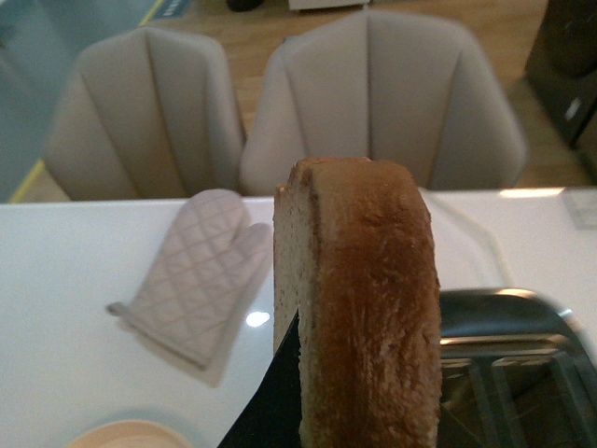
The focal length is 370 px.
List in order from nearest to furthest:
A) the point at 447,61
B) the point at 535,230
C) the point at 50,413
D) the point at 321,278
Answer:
the point at 321,278, the point at 50,413, the point at 535,230, the point at 447,61

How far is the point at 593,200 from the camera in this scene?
1.790 ft

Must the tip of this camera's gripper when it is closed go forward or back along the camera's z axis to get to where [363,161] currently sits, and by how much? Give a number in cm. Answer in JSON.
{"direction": "back", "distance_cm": 2.9}

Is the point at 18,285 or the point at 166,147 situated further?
the point at 166,147

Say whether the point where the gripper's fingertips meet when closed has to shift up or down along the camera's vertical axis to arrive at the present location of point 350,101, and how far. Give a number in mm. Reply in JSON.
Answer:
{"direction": "up", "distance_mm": 255}

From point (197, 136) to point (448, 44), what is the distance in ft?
1.663

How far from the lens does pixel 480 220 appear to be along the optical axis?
54.9cm

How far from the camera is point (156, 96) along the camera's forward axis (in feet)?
2.555

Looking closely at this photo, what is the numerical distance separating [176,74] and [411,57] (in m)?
0.443

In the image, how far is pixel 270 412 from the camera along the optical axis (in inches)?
2.45

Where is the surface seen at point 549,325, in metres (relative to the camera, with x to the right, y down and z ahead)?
(0.176, 0.068, 0.257)

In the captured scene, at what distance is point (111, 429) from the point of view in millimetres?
400

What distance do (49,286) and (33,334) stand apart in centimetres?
7.9

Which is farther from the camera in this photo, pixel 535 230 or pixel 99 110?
pixel 99 110

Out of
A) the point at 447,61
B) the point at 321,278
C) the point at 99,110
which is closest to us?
the point at 321,278

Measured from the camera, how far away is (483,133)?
63.3cm

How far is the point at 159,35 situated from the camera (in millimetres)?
715

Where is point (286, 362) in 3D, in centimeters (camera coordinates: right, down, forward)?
(-0.2, 2.6, 7.3)

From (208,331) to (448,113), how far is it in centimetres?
55.4

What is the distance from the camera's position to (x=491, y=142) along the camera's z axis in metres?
0.628

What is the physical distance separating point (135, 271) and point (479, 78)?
0.641m

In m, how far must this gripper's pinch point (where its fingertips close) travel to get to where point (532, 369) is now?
0.232

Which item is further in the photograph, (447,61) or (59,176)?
(59,176)

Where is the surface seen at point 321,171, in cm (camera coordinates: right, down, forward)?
(0.4, -1.0, 6.8)

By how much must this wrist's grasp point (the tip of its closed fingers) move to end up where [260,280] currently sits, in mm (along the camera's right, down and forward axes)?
(-62, 52, 432)

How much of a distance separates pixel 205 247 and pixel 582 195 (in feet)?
1.863

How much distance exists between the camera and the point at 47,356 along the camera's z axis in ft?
1.627
